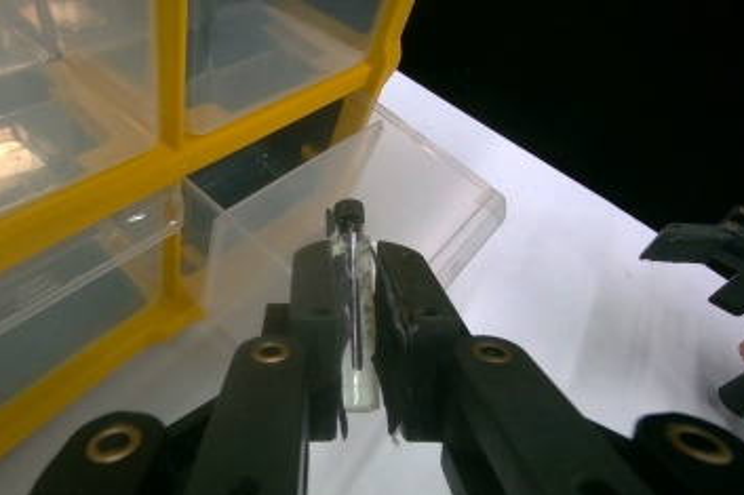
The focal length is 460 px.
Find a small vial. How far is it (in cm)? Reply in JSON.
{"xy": [350, 245], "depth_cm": 9.5}
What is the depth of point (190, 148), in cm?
16.2
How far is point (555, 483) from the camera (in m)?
0.047
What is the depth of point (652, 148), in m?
0.707
